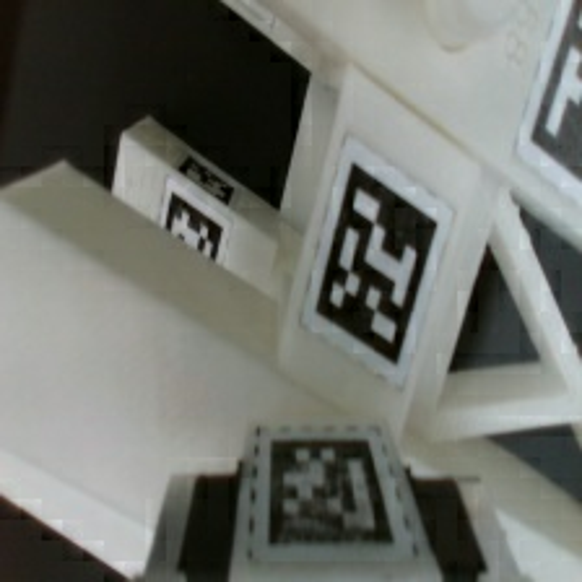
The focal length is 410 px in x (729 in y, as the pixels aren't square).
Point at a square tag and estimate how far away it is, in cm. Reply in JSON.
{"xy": [383, 237], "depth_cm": 8.7}
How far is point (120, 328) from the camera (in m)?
0.087
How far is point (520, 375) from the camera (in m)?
0.112
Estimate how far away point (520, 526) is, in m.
0.100
